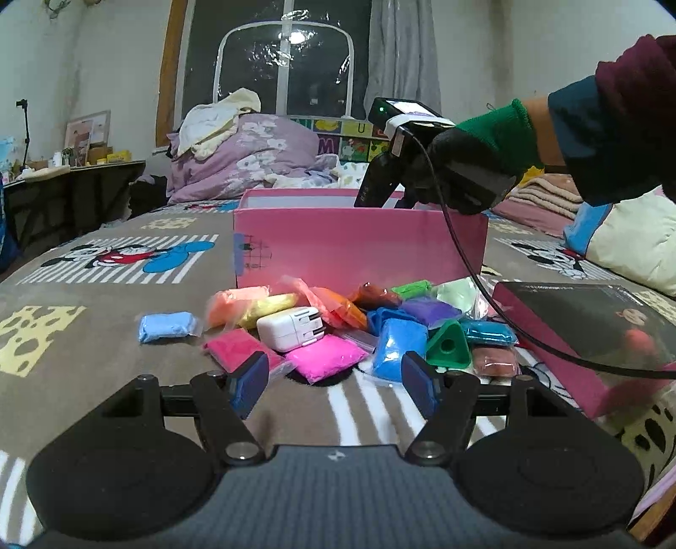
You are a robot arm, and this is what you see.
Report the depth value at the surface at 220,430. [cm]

6.6 cm.

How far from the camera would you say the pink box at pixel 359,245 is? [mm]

298 mm.

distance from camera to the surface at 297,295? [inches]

10.7 in.

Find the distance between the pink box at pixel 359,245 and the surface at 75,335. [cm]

29.4 cm.

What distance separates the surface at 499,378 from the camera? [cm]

22.3 cm.

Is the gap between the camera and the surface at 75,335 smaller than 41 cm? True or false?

True.

